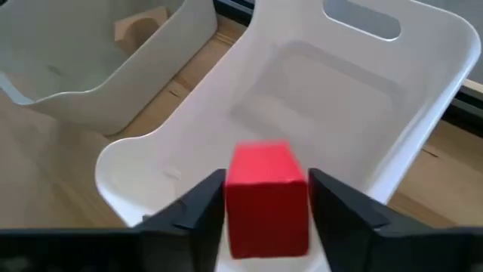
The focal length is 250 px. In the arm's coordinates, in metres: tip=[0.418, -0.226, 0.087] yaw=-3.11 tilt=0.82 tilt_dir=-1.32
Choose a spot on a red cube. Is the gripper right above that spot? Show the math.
Red cube: at (267, 198)
Where the gripper would land: (270, 178)
Error right in the picture ≈ 0.002 m
Error up in the picture ≈ -0.012 m
Picture right, in the arm's axes = (cos(yaw), sin(yaw)) = (cos(-3.11), sin(-3.11)) = (-1.000, -0.032)
Picture up, in the arm's axes = (-sin(yaw), cos(yaw)) = (0.032, -1.000)
Move = error right × picture right + error up × picture up = 0.002 × (-1.000, -0.032) + (-0.012) × (0.032, -1.000) = (-0.002, 0.012) m
Target = tip + move = (0.418, -0.226) + (-0.002, 0.012) = (0.416, -0.214) m
Distance to move = √((-0.002)² + 0.012²) = 0.012 m
Lined up (within 0.02 m)? 0.012 < 0.02, so yes
